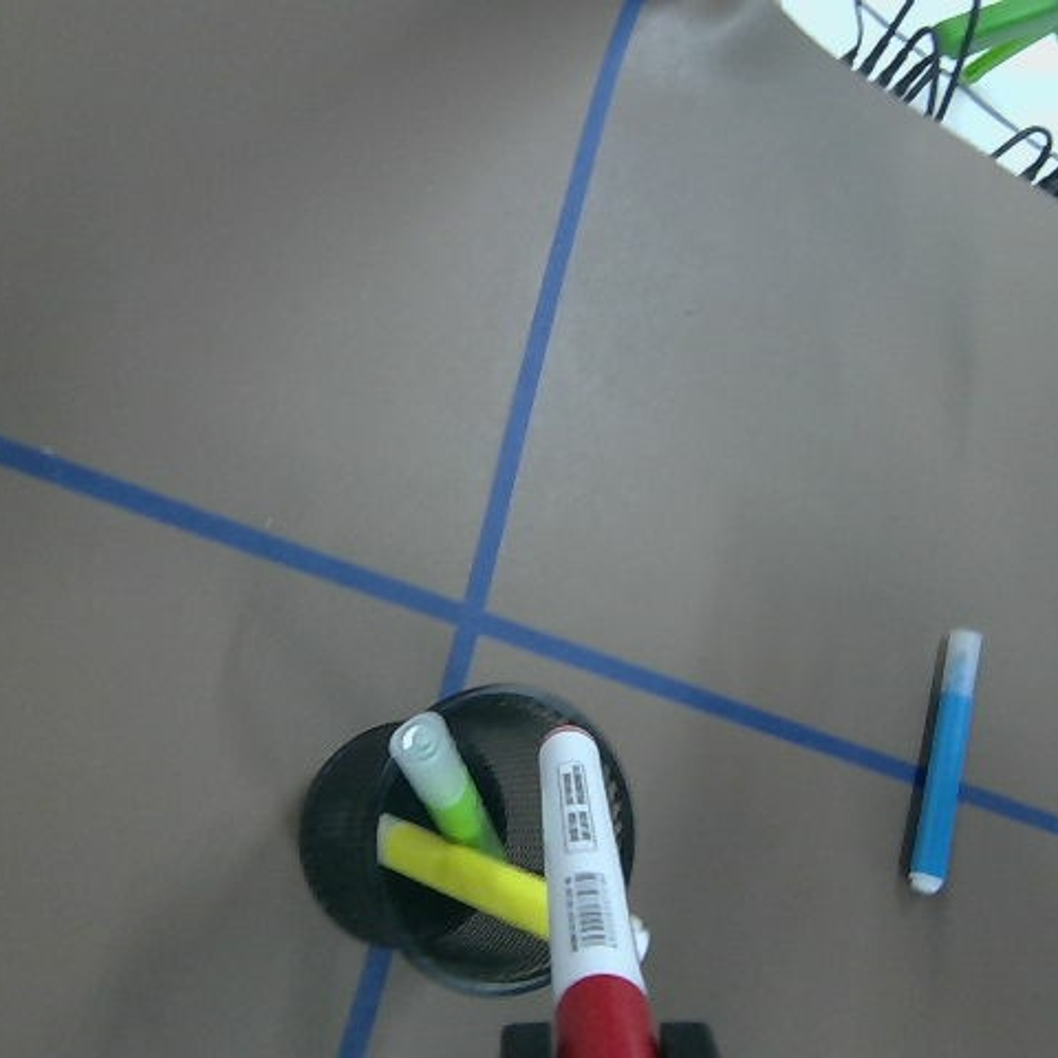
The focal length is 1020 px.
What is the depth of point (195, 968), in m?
0.37
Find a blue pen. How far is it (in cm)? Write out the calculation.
Pixel: (962, 651)
Endpoints: (924, 894), (968, 631)
Size in pixels = √((968 − 924)² + (894 − 631)²) = 267 px
Physical size ≈ 14.7 cm
Distance = focal length × physical size ÷ size in pixels = 1020 × 14.7 ÷ 267 = 56.2 cm
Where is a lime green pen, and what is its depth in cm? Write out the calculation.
Pixel: (424, 748)
Endpoints: (423, 803), (473, 780)
Size in pixels = √((473 − 423)² + (803 − 780)²) = 55 px
Physical size ≈ 1.8 cm
Distance = focal length × physical size ÷ size in pixels = 1020 × 1.8 ÷ 55 = 33.4 cm
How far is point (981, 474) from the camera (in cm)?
62.7
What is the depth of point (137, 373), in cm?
41.5
